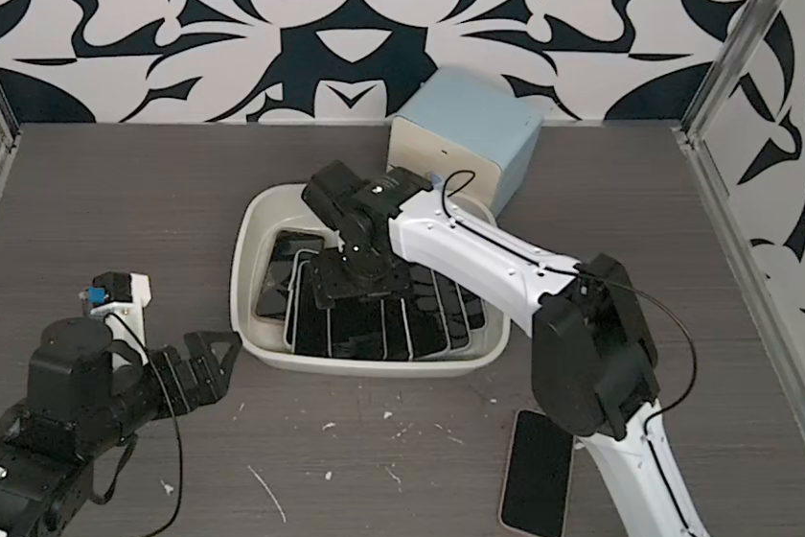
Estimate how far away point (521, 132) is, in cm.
100.3
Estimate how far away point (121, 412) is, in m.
0.631
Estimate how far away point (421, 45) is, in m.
1.151
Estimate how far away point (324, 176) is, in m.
0.794
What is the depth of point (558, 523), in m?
0.820
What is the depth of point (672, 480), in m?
0.626
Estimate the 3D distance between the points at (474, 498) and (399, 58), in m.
0.656
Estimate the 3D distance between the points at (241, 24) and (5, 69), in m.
0.396
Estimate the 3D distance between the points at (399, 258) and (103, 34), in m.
0.659
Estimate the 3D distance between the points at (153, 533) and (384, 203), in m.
0.350
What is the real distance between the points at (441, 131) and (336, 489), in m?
0.486
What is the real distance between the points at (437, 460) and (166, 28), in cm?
73.4
